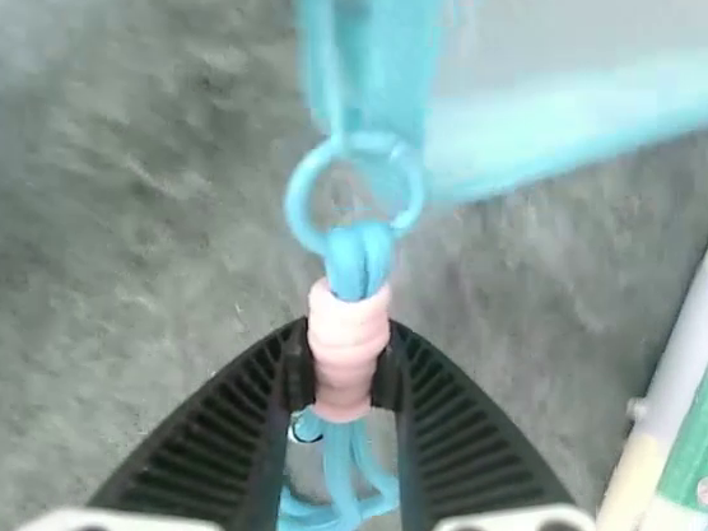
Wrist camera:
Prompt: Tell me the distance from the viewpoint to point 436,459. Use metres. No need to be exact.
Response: Approx. 0.09 m.

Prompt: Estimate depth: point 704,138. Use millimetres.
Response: Approx. 165 mm.

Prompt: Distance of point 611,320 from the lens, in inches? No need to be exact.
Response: Approx. 7 in.

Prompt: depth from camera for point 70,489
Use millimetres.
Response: Approx. 187 mm.

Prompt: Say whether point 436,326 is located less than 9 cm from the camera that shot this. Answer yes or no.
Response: No.

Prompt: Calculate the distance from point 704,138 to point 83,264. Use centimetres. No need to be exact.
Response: Approx. 19 cm.

